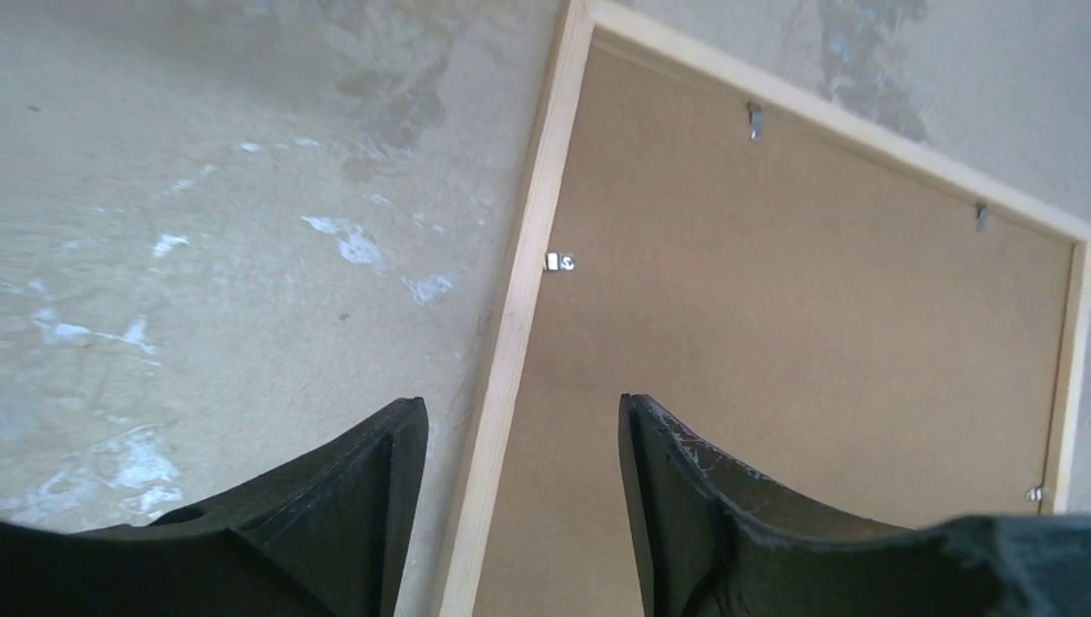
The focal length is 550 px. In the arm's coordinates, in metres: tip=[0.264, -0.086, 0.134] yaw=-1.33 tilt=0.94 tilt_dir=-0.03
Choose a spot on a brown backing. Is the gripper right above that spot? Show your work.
Brown backing: at (789, 295)
Where the gripper would land: (447, 380)
Offset right in the picture: about 0.201 m
Offset up in the picture: about 0.048 m
Picture right, in the arm's axes = (cos(yaw), sin(yaw)) = (cos(-1.33), sin(-1.33)) = (0.238, -0.971)
Picture up, in the arm's axes = (-sin(yaw), cos(yaw)) = (0.971, 0.238)
Move = offset right * picture right + offset up * picture up = 0.201 * (0.238, -0.971) + 0.048 * (0.971, 0.238) = (0.094, -0.184) m
New position = tip + move = (0.264, -0.086) + (0.094, -0.184) = (0.358, -0.270) m
Length of the move = sqrt(0.094^2 + (-0.184)^2) = 0.207 m
Lined up (within 0.02 m)? 0.207 >= 0.02, so no
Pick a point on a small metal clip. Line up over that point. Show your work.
Small metal clip: at (751, 106)
Where the gripper would land: (447, 380)
Offset right in the picture: about 0.172 m
Offset up in the picture: about 0.158 m
Picture right, in the arm's axes = (cos(yaw), sin(yaw)) = (cos(-1.33), sin(-1.33)) = (0.238, -0.971)
Picture up, in the arm's axes = (-sin(yaw), cos(yaw)) = (0.971, 0.238)
Move = offset right * picture right + offset up * picture up = 0.172 * (0.238, -0.971) + 0.158 * (0.971, 0.238) = (0.194, -0.129) m
New position = tip + move = (0.264, -0.086) + (0.194, -0.129) = (0.458, -0.215) m
Length of the move = sqrt(0.194^2 + (-0.129)^2) = 0.233 m
Lined up before moving (within 0.02 m)? 0.233 >= 0.02, so no
